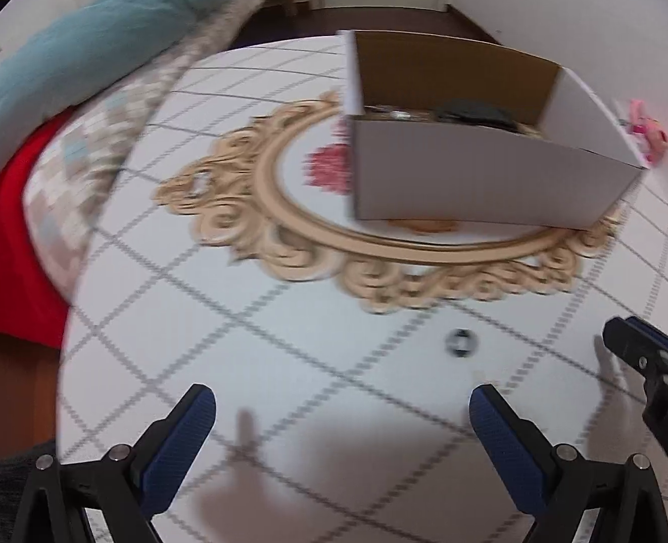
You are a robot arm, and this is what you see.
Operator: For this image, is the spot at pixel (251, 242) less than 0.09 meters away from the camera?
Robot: no
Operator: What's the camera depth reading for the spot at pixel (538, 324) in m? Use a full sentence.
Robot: The distance from the camera to the spot at pixel (538, 324) is 0.14 meters.
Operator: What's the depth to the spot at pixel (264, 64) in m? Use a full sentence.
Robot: From the lens, the spot at pixel (264, 64) is about 0.28 meters away.
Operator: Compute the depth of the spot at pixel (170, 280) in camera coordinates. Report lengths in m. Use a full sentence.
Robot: The z-distance from the camera to the spot at pixel (170, 280) is 0.17 meters.
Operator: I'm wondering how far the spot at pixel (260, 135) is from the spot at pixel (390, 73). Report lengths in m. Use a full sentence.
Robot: The Euclidean distance from the spot at pixel (390, 73) to the spot at pixel (260, 135) measures 0.11 meters.
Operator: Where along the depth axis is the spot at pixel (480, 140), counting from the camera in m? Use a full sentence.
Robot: In this image, the depth of the spot at pixel (480, 140) is roughly 0.12 meters.
